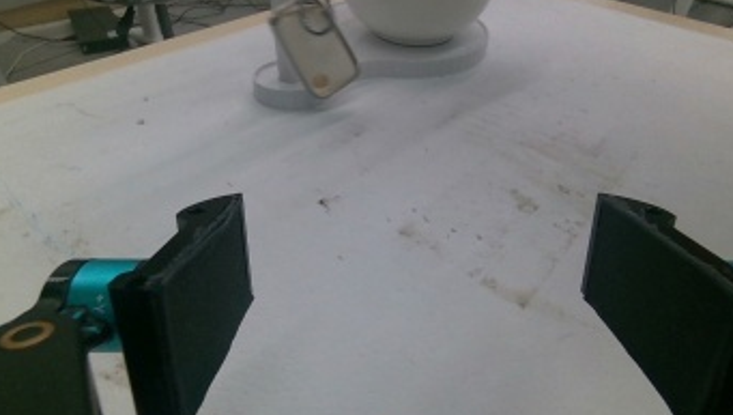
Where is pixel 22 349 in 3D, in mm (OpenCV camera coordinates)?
(-45, 19, 61)

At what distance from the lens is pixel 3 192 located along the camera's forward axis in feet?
0.88

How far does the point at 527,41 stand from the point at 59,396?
492 mm

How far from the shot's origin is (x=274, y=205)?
10.42 inches

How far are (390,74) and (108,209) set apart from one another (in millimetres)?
237

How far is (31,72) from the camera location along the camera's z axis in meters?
1.78

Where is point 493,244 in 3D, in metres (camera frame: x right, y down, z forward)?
(0.067, 0.019, 0.245)

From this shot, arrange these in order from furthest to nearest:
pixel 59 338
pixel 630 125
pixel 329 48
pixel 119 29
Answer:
pixel 119 29 > pixel 630 125 > pixel 329 48 > pixel 59 338

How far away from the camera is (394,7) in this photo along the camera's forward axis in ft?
1.21

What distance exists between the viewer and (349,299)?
0.21 metres

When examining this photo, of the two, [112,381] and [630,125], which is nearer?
[112,381]

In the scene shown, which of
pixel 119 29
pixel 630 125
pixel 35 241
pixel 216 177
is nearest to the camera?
pixel 35 241

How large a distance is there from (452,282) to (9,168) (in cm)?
27.1

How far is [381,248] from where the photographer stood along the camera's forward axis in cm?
24.1

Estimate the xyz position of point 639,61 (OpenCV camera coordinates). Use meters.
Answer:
(0.261, -0.140, 0.440)

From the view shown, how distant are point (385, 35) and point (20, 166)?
0.28 m

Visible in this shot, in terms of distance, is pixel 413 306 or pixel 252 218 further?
pixel 252 218

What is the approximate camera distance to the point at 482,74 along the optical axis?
403 millimetres

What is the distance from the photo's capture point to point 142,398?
73 mm

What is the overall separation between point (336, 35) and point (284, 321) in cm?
20.4

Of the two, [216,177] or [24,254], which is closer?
[24,254]

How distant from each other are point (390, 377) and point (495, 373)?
0.143ft

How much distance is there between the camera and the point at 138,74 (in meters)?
0.39
